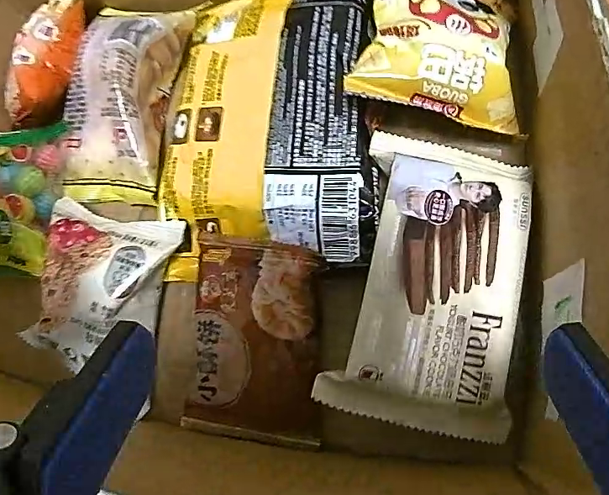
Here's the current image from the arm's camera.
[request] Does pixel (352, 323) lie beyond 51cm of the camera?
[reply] No.
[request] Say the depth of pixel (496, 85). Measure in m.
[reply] Pixel (496, 85) is at a depth of 0.208m.
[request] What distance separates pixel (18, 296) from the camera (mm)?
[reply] The estimated depth of pixel (18, 296) from the camera is 278mm.
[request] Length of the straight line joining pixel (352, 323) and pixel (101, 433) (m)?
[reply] distance from pixel (352, 323) to pixel (101, 433) is roughly 0.145m
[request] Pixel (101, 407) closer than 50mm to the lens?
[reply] No.
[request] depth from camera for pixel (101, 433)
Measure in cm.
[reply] In camera coordinates, pixel (101, 433) has a depth of 8.8cm.
